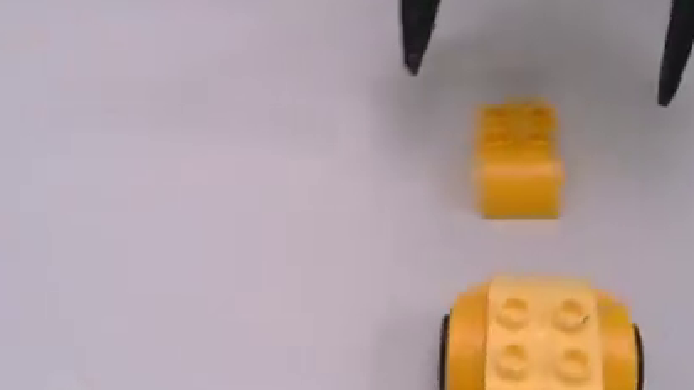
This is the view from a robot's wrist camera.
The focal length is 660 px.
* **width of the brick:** 3 centimeters
